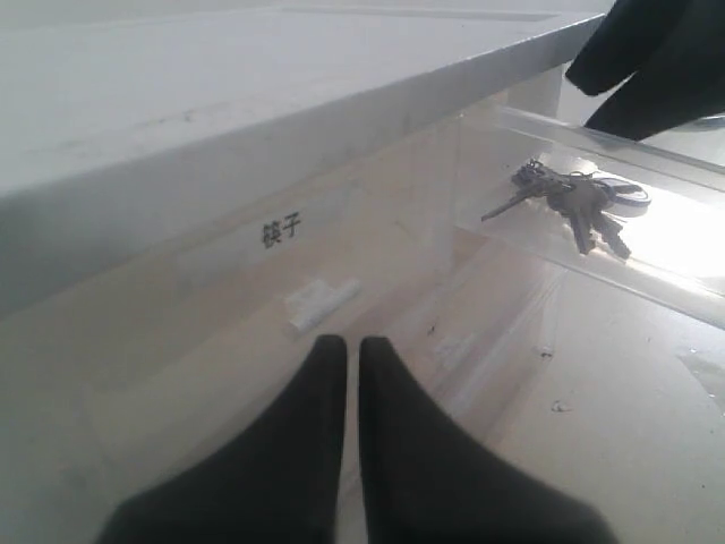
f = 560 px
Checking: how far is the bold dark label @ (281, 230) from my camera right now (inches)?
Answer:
4.6 in
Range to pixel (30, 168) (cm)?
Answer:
7.2 cm
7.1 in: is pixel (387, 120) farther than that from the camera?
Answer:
no
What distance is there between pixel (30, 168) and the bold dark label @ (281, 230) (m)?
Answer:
0.051 m
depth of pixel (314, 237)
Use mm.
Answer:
129 mm
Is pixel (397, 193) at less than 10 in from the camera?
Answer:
yes
